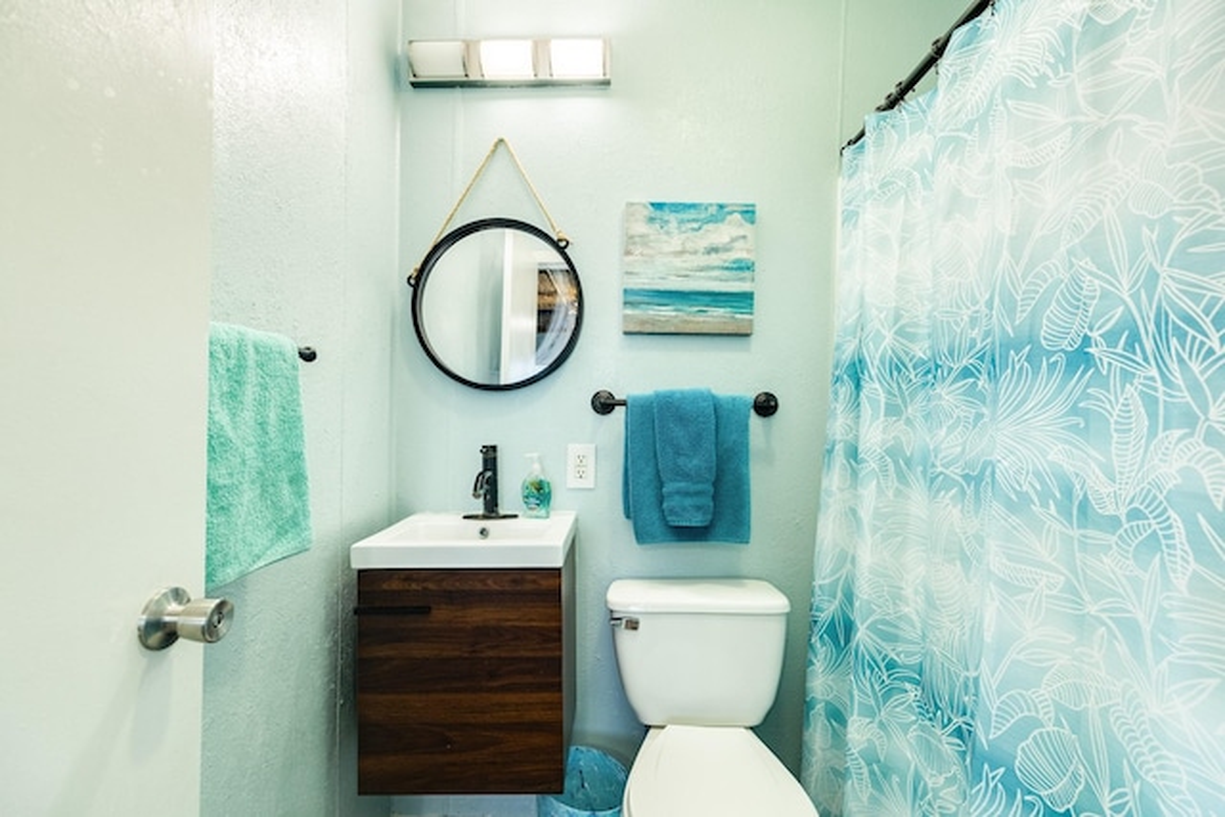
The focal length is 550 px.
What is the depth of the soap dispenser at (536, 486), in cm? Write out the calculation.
Edges: (536, 454), (536, 518)
True size ~ 18.1 cm
Size in pixels = 518 - 454 = 64 px
Distance = focal length * true size / size in pixels = 550 * 18.1 / 64 = 155.5 cm
